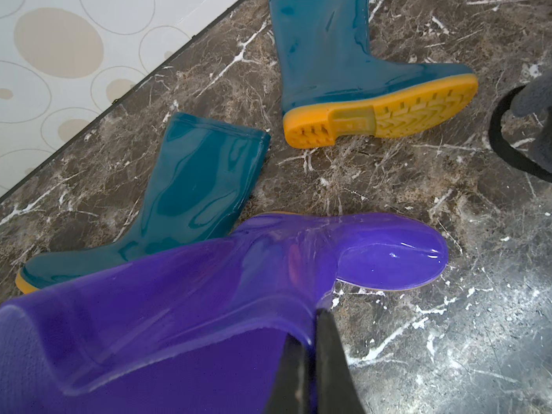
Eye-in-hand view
Someone behind the camera has a finger on the teal boot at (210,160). Should I tell them to slide it right or left to reach the sole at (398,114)?
Right
Which side of the sole do I nudge, left or right, so it ends up farther from the middle of the image?
Left
